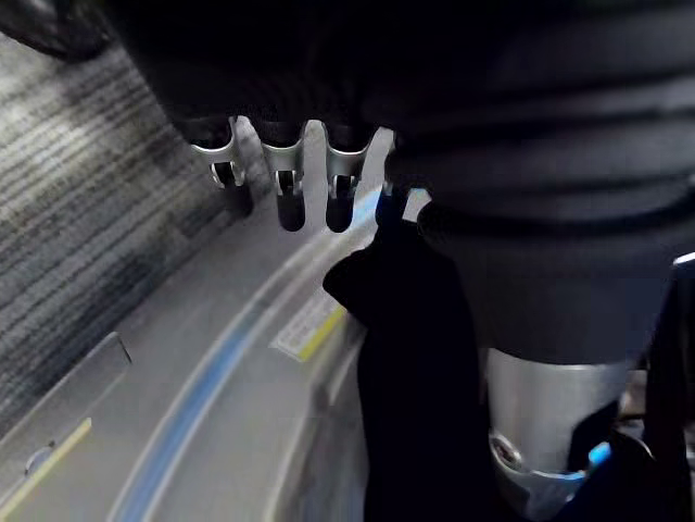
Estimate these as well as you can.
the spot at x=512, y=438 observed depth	8.2 cm
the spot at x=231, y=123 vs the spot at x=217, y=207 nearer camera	the spot at x=231, y=123
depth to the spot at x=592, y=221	5.1 cm
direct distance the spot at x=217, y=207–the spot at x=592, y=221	41.5 cm
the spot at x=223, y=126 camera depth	10.1 cm
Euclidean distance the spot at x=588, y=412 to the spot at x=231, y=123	12.5 cm
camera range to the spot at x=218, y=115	8.1 cm
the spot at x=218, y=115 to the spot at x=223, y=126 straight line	2.2 cm
